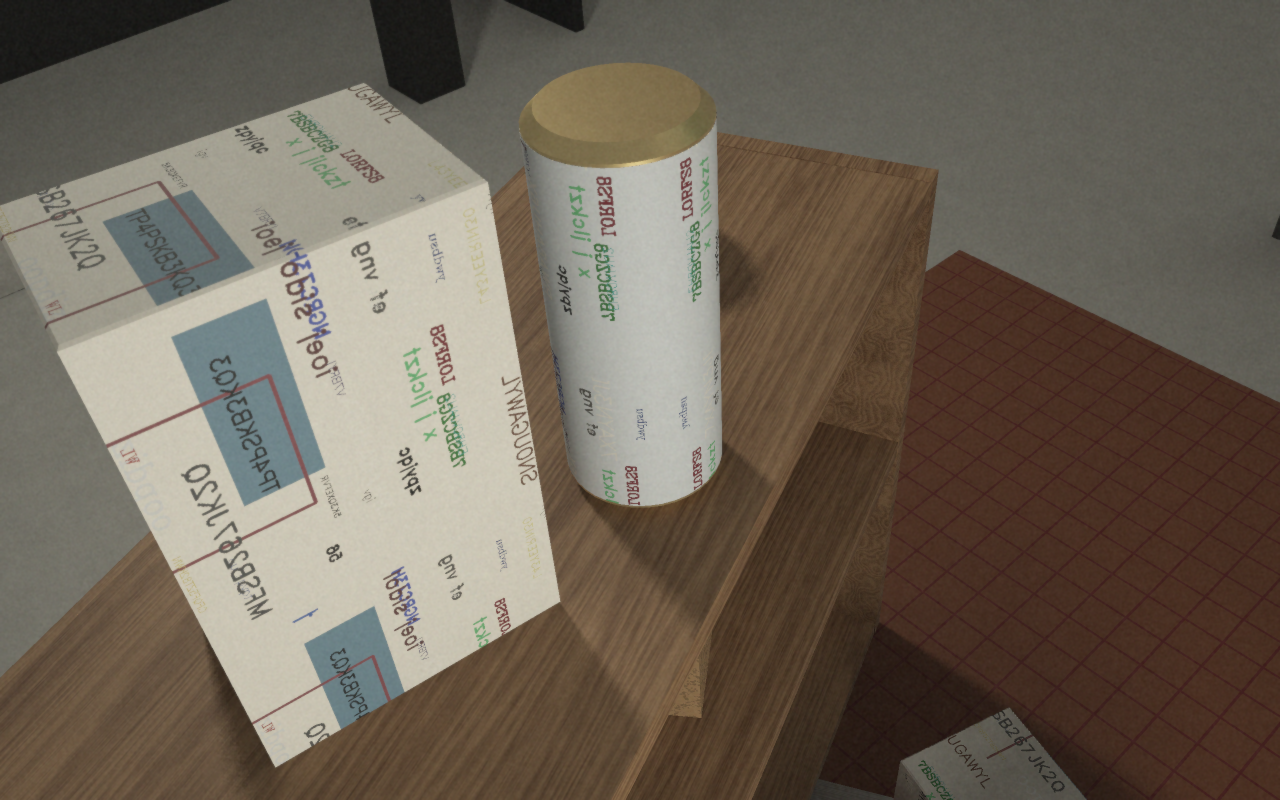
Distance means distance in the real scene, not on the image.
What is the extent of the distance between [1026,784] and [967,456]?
1.076 ft

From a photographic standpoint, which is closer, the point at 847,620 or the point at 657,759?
the point at 657,759

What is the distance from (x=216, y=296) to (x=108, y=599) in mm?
178

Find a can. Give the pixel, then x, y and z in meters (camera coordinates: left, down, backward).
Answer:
[630,275], at (0.003, -0.034, -0.302)

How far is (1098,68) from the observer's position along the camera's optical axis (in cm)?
278.6

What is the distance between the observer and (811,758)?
65.6cm

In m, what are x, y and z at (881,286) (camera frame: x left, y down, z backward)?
(-0.099, -0.047, -0.459)

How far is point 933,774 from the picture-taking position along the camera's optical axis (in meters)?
0.57

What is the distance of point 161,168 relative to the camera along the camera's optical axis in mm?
256

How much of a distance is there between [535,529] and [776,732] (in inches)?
8.88

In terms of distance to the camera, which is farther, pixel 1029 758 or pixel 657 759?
pixel 1029 758

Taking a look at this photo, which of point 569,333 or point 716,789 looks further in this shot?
point 716,789

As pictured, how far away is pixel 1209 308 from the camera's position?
6.747ft

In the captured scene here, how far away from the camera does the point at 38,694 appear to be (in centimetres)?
32.8

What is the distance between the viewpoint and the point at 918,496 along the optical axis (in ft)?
2.69

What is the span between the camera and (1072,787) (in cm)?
55.8

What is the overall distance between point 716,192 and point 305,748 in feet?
0.62

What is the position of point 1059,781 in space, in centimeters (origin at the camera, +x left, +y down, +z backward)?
(-21.0, 19.1, -56.1)
